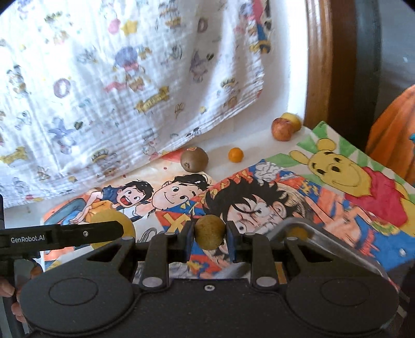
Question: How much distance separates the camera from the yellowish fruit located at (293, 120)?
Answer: 49.8 centimeters

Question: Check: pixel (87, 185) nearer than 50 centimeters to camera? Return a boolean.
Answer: True

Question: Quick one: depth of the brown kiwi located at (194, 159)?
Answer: 38.7 centimeters

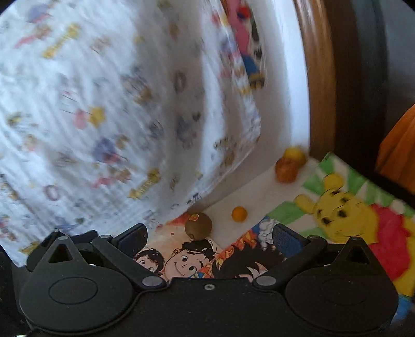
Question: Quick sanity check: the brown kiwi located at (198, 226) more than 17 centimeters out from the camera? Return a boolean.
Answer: True

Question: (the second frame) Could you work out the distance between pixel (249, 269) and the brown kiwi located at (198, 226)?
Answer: 13.5 centimeters

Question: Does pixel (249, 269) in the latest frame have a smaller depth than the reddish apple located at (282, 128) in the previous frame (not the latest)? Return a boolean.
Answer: True

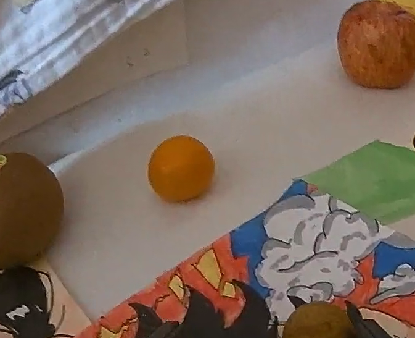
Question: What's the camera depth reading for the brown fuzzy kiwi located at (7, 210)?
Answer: 20.1 centimeters

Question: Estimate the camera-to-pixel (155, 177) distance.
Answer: 23.4 centimeters

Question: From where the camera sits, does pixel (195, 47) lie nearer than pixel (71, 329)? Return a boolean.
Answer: False

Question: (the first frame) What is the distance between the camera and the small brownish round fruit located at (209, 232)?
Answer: 13.0 centimeters

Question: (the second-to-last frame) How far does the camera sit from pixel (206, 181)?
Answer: 41.0 centimeters

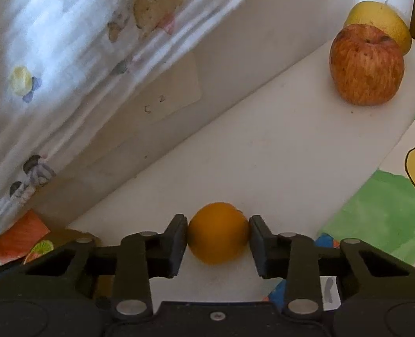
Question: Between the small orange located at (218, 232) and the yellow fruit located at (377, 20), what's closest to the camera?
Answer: The small orange

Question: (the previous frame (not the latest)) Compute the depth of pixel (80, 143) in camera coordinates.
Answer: 28.9 centimeters

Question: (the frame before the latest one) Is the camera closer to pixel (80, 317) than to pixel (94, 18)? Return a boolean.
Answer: True

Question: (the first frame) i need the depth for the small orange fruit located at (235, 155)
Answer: 41.9 centimeters

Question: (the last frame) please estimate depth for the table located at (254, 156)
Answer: 20.1 centimeters

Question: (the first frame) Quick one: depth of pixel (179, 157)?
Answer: 43.9 centimeters

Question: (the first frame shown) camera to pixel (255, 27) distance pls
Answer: 33.6 centimeters

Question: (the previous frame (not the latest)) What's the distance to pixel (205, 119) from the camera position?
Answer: 29.7 centimeters

